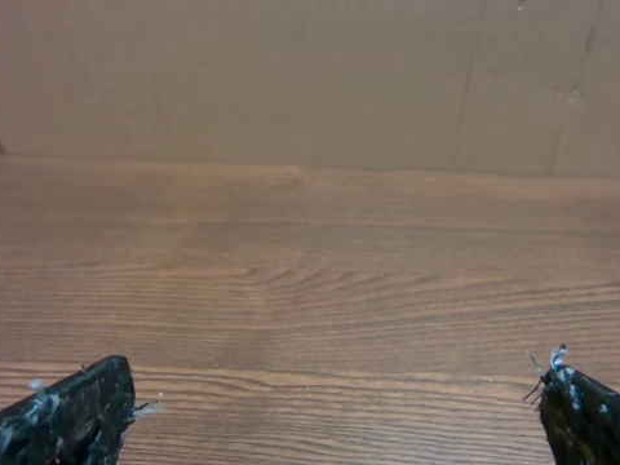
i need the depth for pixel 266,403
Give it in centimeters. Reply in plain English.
It's 28.4 centimetres away.
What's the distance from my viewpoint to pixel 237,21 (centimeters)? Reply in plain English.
Pixel 237,21 sits about 53.5 centimetres away.
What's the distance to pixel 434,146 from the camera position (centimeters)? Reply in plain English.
About 59.1 centimetres from the camera.
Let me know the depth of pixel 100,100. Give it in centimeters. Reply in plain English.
Roughly 60.4 centimetres from the viewpoint.
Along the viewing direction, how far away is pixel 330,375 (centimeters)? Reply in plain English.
Its depth is about 30.2 centimetres.
